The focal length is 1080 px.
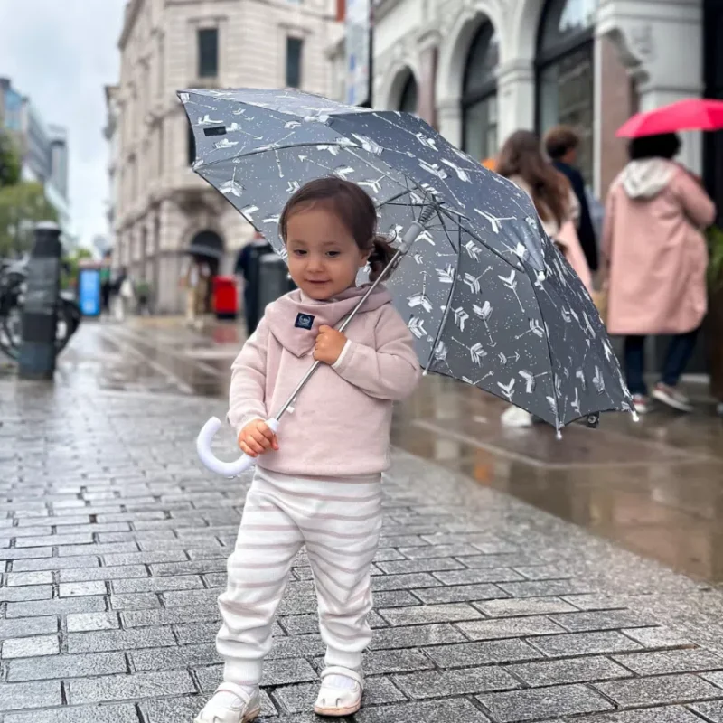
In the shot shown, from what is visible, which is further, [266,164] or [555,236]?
[555,236]

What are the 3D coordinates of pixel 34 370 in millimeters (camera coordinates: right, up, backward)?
(-3003, -87, -9938)

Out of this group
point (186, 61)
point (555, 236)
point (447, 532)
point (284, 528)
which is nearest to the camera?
point (284, 528)

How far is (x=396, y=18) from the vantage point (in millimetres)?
17984

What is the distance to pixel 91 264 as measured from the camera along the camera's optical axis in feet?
107

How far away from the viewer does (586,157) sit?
1227 centimetres

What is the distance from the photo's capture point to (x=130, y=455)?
593cm

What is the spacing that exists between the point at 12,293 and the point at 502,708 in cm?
982

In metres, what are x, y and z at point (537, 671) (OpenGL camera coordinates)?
(0.46, -0.80, -2.80)

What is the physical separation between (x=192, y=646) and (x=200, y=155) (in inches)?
51.6

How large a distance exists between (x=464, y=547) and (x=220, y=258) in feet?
144

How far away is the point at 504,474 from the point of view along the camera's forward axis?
559 centimetres

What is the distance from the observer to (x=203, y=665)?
109 inches

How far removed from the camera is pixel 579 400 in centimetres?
266

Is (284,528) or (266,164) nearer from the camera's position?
(284,528)

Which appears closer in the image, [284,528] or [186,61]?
[284,528]

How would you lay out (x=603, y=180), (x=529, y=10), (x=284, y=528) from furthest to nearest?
(x=529, y=10) → (x=603, y=180) → (x=284, y=528)

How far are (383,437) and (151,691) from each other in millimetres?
829

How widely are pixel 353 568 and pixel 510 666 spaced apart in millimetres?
630

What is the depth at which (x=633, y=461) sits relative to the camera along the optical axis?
236 inches

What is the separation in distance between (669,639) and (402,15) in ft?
52.4

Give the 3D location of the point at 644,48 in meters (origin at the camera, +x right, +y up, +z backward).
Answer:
(2.70, 2.99, -10.32)

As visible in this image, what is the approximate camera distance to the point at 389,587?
11.7ft
